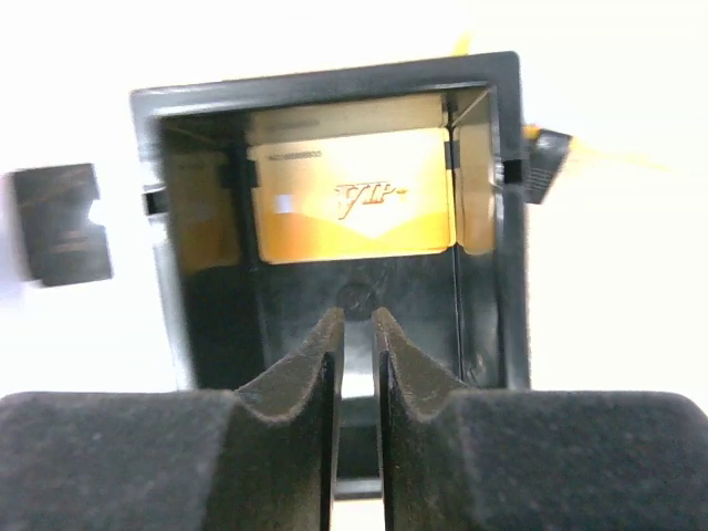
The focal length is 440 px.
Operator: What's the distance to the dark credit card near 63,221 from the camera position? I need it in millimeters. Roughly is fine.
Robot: around 217 millimetres
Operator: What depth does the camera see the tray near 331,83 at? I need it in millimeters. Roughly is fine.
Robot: around 134 millimetres
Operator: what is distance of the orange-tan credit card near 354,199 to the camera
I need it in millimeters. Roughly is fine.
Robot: around 205 millimetres
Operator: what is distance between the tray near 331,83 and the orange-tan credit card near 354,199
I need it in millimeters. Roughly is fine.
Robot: around 75 millimetres
